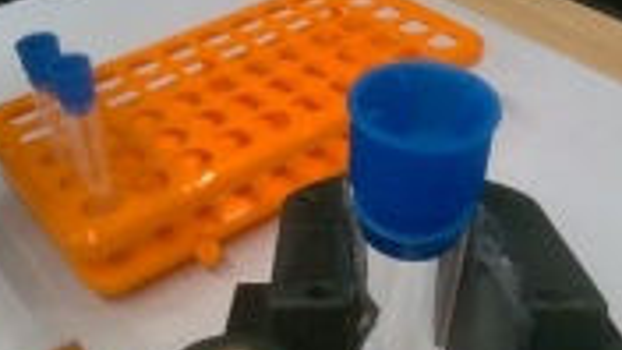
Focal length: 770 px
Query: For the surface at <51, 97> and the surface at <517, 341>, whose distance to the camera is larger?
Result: The surface at <51, 97>.
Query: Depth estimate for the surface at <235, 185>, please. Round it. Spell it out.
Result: Thirty-five centimetres.
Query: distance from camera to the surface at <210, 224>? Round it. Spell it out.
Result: Thirty-five centimetres.
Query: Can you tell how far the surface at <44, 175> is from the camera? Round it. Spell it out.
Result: Thirty-four centimetres.
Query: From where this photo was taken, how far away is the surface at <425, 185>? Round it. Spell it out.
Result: Seven centimetres.
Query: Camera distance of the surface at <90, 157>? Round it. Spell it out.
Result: Thirty-one centimetres.
